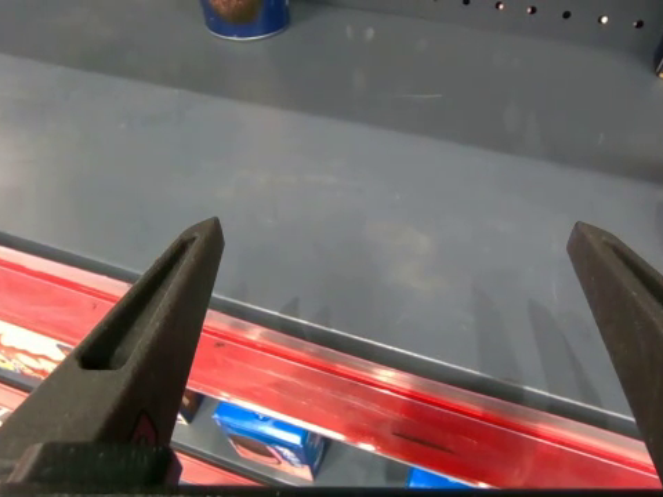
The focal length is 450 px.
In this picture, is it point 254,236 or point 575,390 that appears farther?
point 254,236

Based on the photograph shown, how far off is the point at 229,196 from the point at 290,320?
0.078m

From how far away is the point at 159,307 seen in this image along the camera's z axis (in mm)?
89

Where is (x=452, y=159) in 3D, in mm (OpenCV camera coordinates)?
(64, -47, 233)

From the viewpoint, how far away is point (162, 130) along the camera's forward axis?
26.3 centimetres

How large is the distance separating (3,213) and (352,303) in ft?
0.591

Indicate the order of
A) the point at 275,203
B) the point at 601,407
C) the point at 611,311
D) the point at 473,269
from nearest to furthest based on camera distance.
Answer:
1. the point at 611,311
2. the point at 601,407
3. the point at 473,269
4. the point at 275,203

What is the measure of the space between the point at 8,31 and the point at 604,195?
414 millimetres

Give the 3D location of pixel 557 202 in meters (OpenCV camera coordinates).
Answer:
(0.110, -0.023, 0.211)

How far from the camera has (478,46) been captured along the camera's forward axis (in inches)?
11.69

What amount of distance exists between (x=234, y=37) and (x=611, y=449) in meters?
0.324

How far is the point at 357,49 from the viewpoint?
302 millimetres

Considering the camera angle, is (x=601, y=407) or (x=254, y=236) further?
(x=254, y=236)

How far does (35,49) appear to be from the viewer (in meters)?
0.327

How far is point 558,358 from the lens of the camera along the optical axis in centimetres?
16.7

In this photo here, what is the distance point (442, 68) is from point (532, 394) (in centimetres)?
20.9

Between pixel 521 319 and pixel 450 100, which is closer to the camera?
pixel 521 319

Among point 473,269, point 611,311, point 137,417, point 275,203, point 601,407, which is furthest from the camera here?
point 275,203

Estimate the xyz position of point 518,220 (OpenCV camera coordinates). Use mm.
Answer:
(88, -13, 207)

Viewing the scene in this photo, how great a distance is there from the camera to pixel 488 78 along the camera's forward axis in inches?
10.81

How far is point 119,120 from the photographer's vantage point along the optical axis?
10.71 inches

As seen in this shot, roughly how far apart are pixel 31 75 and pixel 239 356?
25.1 centimetres

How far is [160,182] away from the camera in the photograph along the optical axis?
23.8cm
